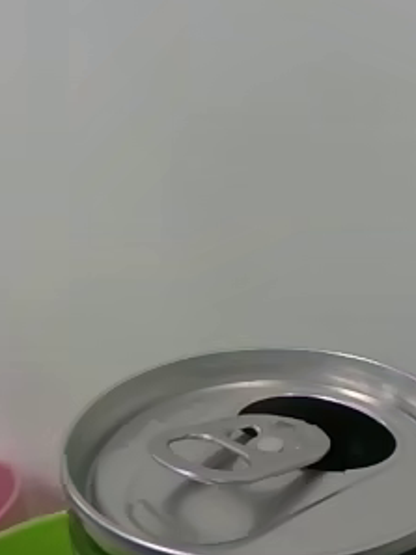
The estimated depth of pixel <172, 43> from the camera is 12.3 inches.
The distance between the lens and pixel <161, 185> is 13.3 inches.
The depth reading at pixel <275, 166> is 11.5 inches.
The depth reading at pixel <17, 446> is 19.8 inches.
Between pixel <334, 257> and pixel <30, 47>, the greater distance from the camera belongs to pixel <30, 47>.
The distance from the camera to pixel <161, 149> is 13.1 inches.
